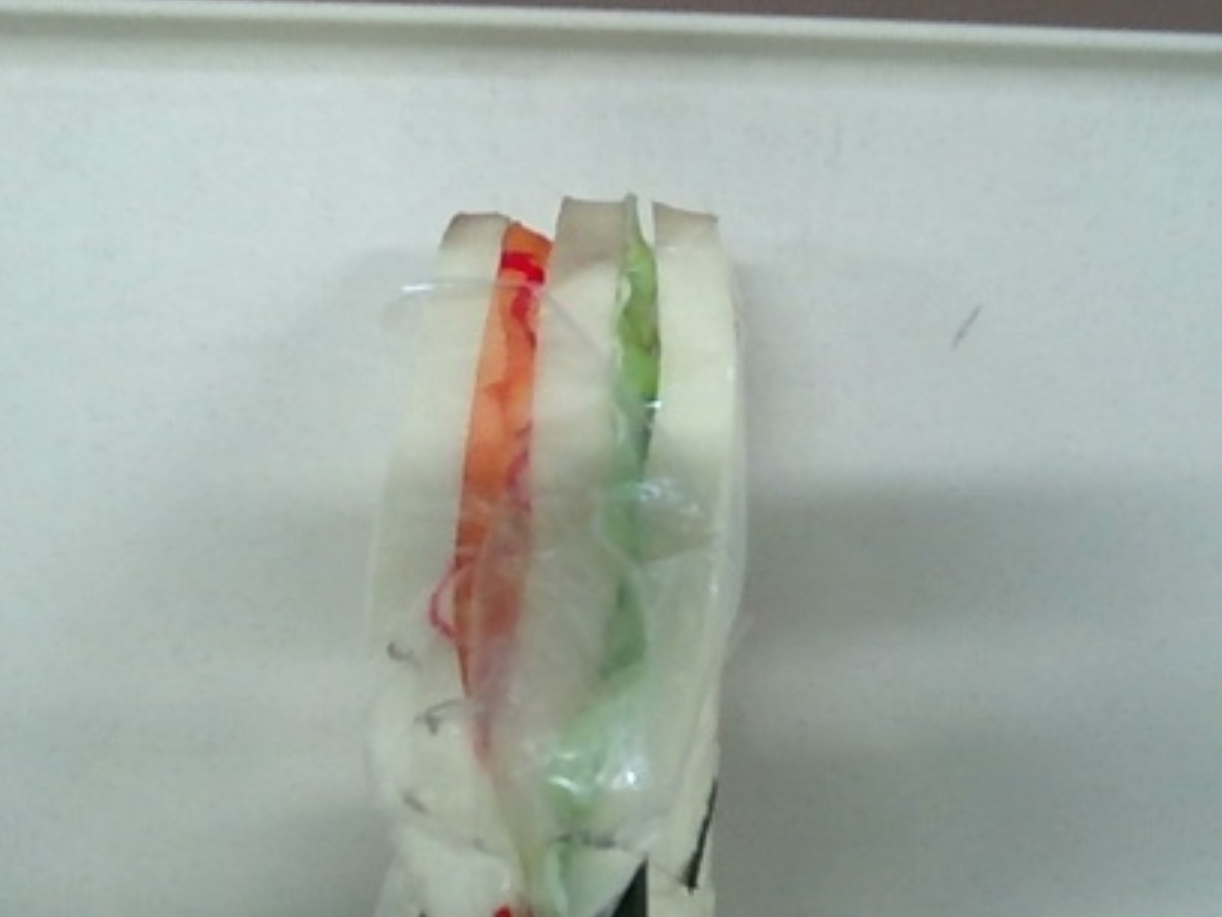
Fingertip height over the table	0.078 meters
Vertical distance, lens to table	0.234 meters
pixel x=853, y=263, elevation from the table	0.000 meters
